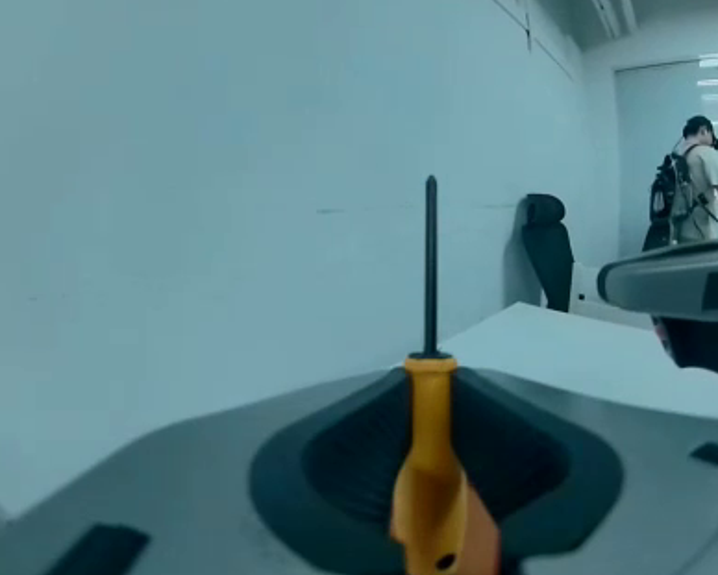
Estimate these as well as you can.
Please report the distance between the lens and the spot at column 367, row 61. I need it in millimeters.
633 mm

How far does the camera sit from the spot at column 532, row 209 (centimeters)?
113.1 cm

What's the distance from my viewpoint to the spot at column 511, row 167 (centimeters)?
107.9 cm

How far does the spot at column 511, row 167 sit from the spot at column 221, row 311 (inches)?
49.4 in

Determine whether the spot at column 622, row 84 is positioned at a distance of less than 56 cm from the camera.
Nope

